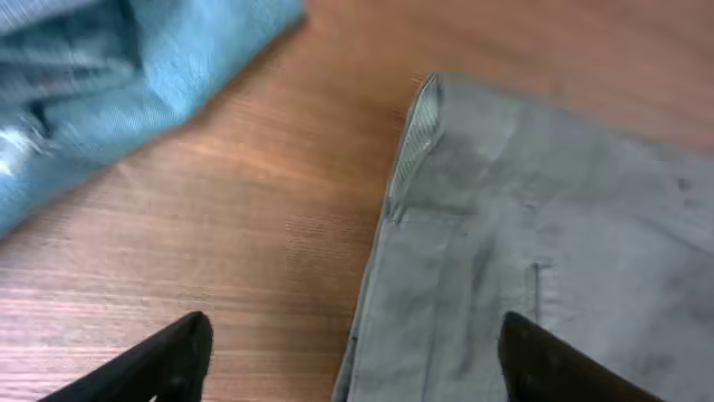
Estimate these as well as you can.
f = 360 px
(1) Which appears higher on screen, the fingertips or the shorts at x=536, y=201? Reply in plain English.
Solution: The shorts at x=536, y=201 is higher in the photo.
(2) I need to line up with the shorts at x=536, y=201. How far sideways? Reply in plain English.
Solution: The lateral move that lines the hand up with the shorts at x=536, y=201 is 11.3 centimeters to the right.
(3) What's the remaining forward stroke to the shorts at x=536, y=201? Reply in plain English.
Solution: The forward offset of the shorts at x=536, y=201 from the gripper's fingertips along the approach axis is 13.5 centimeters.
